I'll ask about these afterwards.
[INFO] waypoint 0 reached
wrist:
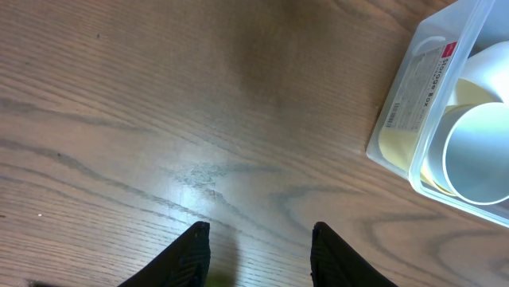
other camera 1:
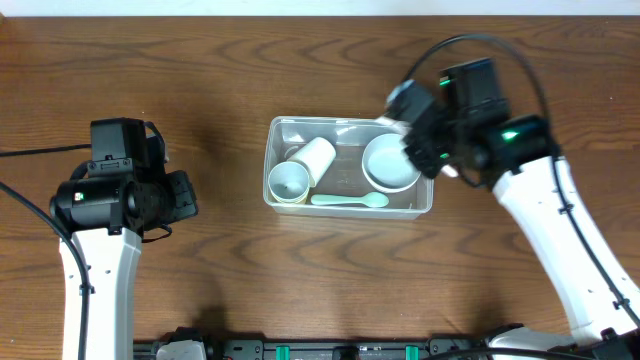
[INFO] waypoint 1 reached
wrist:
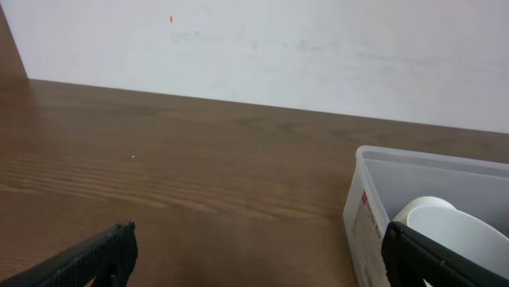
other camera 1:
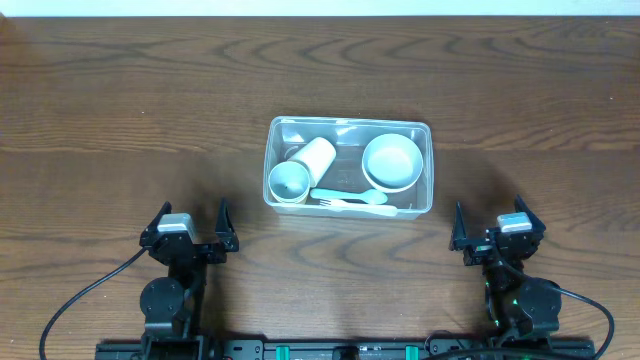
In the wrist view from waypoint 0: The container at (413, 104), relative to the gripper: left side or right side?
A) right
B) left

A)

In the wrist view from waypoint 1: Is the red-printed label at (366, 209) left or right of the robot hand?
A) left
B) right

B)

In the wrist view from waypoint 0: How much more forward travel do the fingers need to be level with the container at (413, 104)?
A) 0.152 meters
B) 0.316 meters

A)

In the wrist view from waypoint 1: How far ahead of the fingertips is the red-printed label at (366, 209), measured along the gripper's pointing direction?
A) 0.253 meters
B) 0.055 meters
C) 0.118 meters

C)

